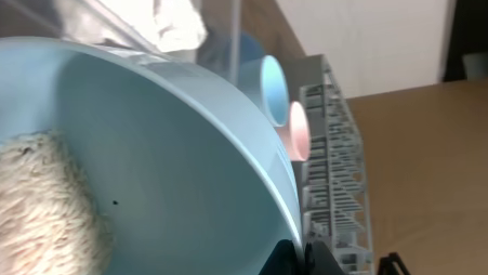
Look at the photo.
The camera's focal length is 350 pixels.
[request] To center the gripper on the rice, go left or right?
[reply] left
[request] tcp to the rice along the approach axis, how far
[reply] 0.025 meters
